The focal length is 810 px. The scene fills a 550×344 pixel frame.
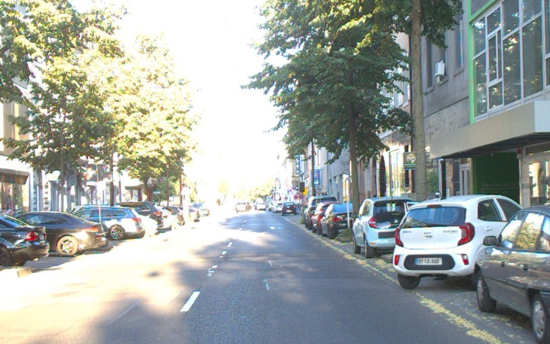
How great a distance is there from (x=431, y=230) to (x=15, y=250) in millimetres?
10557

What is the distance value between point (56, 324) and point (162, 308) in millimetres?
1694

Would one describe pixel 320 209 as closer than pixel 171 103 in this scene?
Yes

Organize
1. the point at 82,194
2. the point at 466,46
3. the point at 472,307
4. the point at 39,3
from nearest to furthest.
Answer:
1. the point at 472,307
2. the point at 39,3
3. the point at 466,46
4. the point at 82,194

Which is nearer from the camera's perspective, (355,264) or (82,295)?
(82,295)

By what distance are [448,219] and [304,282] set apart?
10.6 feet

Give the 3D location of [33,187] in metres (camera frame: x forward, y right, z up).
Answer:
(43.53, -12.92, -0.81)

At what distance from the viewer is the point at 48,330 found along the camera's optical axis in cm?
1021

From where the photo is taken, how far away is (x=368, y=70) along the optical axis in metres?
29.2

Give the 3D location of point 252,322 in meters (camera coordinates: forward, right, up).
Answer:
(10.42, -0.29, -1.85)

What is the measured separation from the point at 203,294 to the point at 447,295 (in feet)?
13.2

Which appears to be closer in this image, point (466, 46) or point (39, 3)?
point (39, 3)

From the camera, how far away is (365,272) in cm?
1766

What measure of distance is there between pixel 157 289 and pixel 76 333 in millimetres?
4879

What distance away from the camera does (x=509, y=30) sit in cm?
2645

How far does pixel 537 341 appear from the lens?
871 centimetres

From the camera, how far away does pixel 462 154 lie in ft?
83.4

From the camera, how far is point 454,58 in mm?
28878

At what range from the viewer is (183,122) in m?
49.9

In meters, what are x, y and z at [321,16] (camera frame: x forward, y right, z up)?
(18.42, 1.05, 3.34)

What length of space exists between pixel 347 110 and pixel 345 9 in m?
15.9

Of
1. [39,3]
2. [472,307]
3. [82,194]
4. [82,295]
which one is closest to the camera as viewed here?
[472,307]

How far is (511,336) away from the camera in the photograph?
29.8 feet
